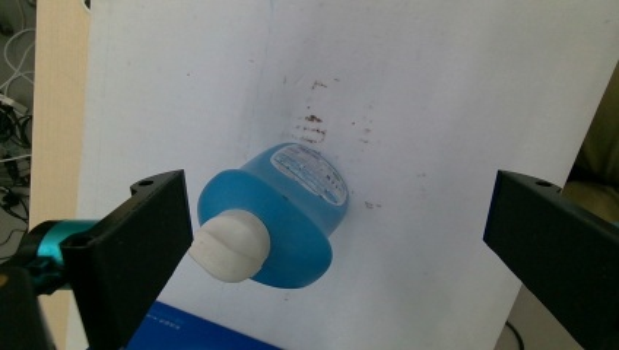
| camera range to the spot at x=159, y=328 | 354 millimeters |
| true distance the bottle located at x=282, y=219 to the spot at x=89, y=164 | 328 millimeters |
| closest to lens, the spot at x=89, y=164 or the bottle located at x=282, y=219 | The bottle located at x=282, y=219 |
| closer: the spot at x=324, y=162 or the spot at x=597, y=117 | The spot at x=324, y=162 |
| the spot at x=301, y=280 z distance from camera | 176 millimeters |
